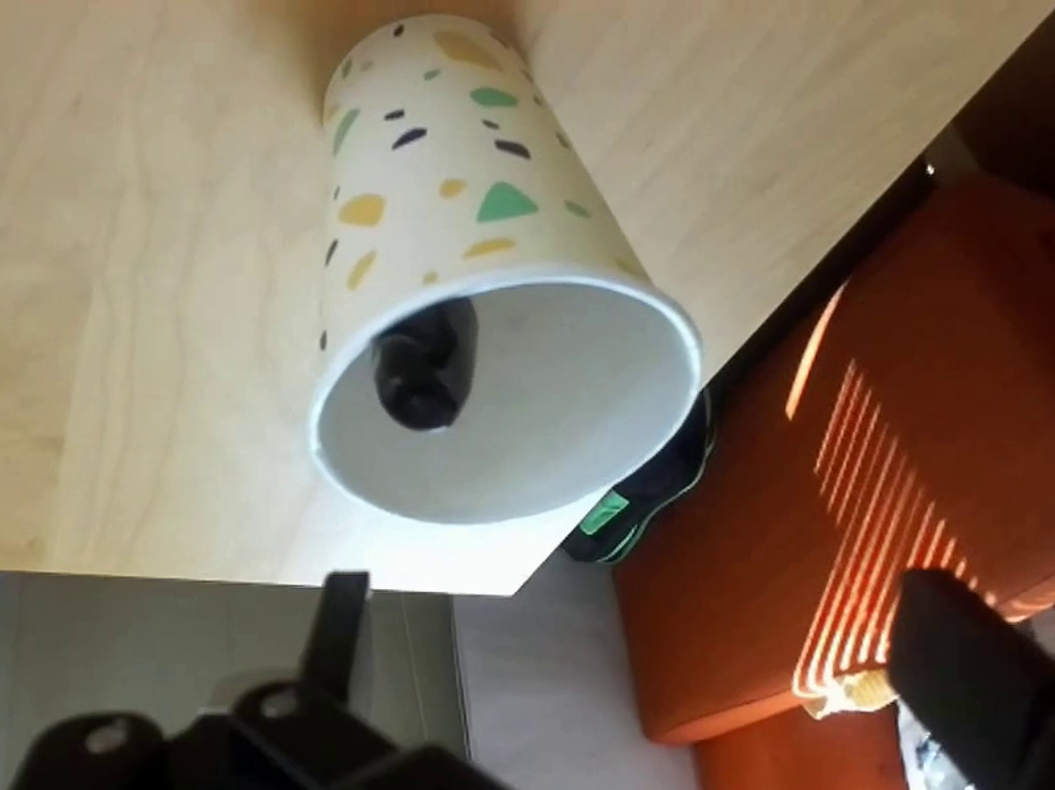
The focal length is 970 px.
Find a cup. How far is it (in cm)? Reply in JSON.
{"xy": [462, 198], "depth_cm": 19.5}
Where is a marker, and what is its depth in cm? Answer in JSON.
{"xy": [418, 377], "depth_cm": 17.1}
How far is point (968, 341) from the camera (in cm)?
96.4
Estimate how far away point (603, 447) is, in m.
0.239
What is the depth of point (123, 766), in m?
0.101
